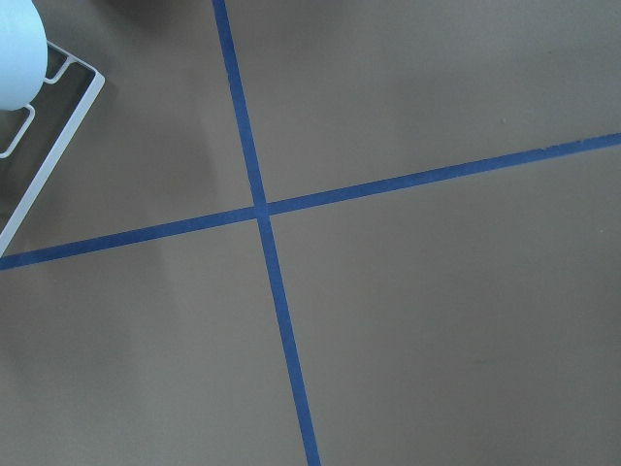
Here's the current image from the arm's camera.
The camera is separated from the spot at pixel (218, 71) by 14 in.
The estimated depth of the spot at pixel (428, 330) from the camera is 14 in.
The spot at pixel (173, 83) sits 14 in from the camera.
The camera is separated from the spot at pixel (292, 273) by 14 in.
